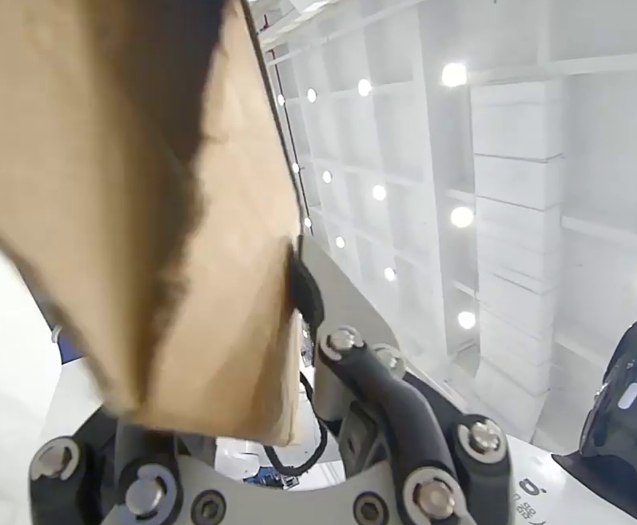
[request] the camera and the spot at (58, 478) less than 3 cm apart?
1) Yes 2) No
[reply] 2) No
[request] Figure out whether the spot at (33, 332) or the spot at (463, 357) is nearer the camera.
1) the spot at (463, 357) 2) the spot at (33, 332)
[reply] 2) the spot at (33, 332)
[request] What's the difference between how far the spot at (554, 467) is and how far the spot at (260, 505) is from the camera?
1) 20 cm 2) 37 cm
[reply] 2) 37 cm
[request] I'd like the distance from the camera to the spot at (228, 486).
1) 14 cm 2) 6 cm 3) 10 cm 4) 21 cm
[reply] 2) 6 cm
[request] How far off is the spot at (611, 443) from whoever took this picture?
1) 49 cm 2) 25 cm
[reply] 1) 49 cm
[request] Measure the spot at (58, 478) to the spot at (33, 332), straight line.
1) 60 cm 2) 88 cm
[reply] 1) 60 cm
